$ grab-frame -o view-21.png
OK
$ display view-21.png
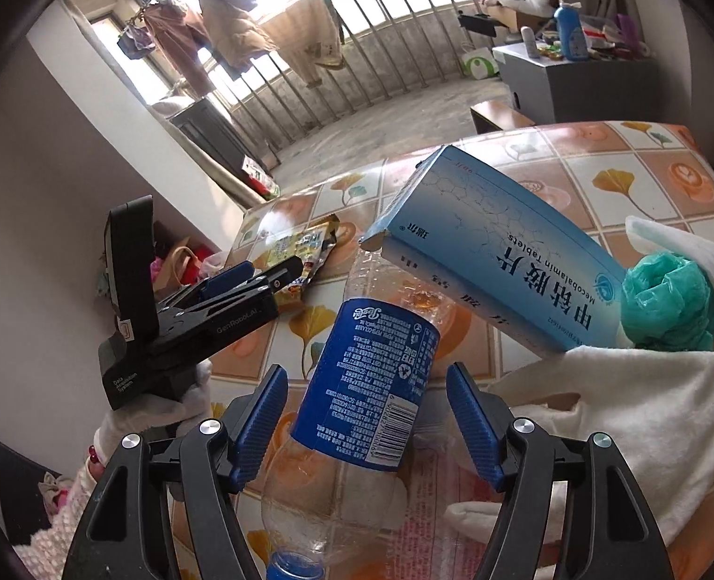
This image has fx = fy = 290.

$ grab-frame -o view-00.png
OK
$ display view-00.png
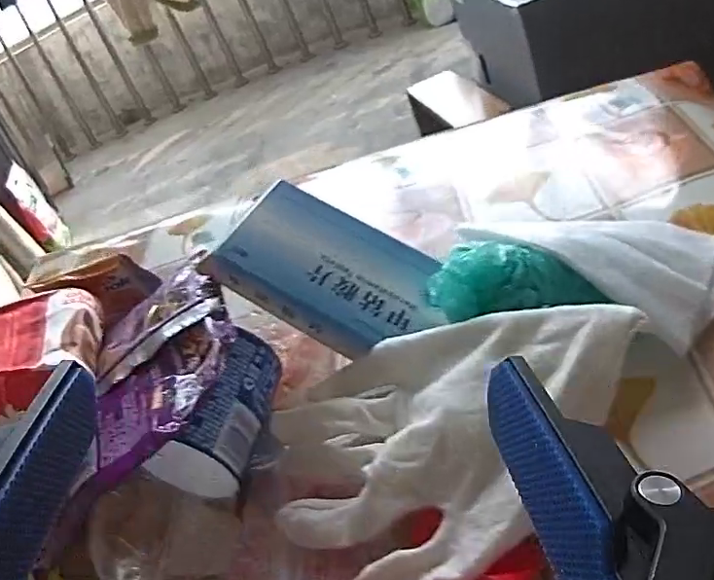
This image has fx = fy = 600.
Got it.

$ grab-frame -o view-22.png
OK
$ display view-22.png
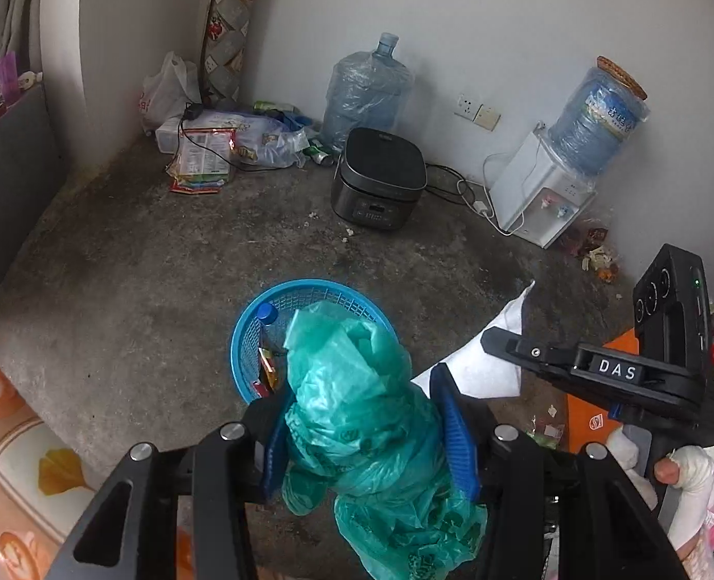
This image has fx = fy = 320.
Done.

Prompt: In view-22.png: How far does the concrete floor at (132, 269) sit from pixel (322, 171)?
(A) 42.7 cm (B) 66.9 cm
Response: B

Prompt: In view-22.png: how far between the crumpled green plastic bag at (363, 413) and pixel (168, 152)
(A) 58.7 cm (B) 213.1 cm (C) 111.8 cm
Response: C

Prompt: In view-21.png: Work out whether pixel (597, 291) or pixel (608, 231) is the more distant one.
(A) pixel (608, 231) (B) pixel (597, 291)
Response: A

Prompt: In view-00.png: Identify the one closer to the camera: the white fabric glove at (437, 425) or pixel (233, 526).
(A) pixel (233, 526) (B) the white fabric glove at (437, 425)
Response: B

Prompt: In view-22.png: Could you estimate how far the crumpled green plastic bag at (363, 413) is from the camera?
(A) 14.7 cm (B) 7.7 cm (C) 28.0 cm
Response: B

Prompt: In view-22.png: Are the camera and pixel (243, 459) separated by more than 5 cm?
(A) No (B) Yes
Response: B

